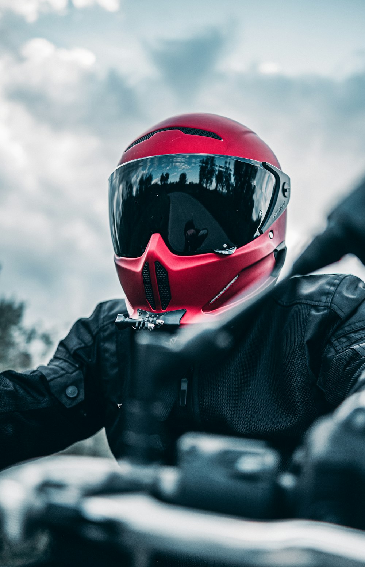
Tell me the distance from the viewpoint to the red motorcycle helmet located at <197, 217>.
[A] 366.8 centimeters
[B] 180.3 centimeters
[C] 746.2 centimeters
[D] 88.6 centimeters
D
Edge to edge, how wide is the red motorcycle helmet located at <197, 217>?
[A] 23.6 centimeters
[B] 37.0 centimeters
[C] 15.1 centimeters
A
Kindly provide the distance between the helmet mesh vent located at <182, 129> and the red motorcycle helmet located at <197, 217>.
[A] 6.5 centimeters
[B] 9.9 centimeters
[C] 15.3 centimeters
C
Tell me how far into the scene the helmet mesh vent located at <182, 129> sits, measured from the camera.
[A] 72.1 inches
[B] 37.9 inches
B
